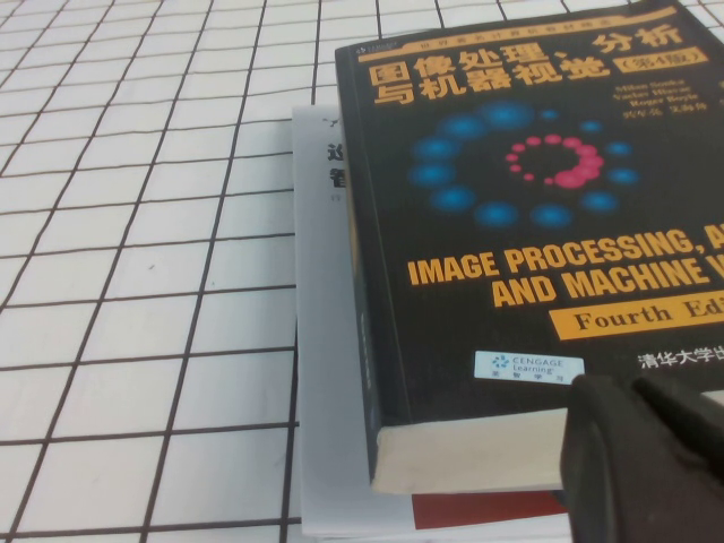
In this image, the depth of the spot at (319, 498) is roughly 0.24 m.
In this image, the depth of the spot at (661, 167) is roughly 0.26 m.
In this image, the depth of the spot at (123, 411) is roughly 0.29 m.
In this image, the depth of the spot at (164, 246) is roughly 0.37 m.
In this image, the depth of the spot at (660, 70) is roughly 0.31 m.
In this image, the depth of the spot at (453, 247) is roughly 0.24 m.
